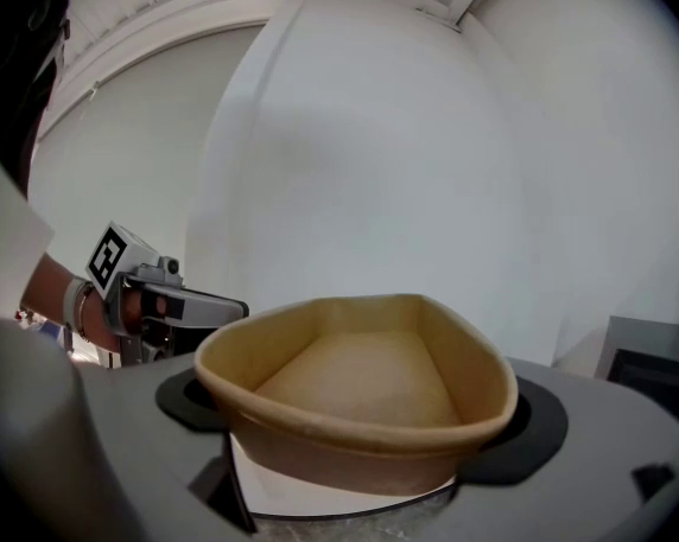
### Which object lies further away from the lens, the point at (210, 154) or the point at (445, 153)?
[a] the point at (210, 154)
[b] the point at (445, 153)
b

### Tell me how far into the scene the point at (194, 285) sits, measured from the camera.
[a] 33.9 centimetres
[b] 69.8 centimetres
a

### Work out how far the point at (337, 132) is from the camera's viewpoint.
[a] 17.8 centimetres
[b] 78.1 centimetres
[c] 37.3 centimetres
c

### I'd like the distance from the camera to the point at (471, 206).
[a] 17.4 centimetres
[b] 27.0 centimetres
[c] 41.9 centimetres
c

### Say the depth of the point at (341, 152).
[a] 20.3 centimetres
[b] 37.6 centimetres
b

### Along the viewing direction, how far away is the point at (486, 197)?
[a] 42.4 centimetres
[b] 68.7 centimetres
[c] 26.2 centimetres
a

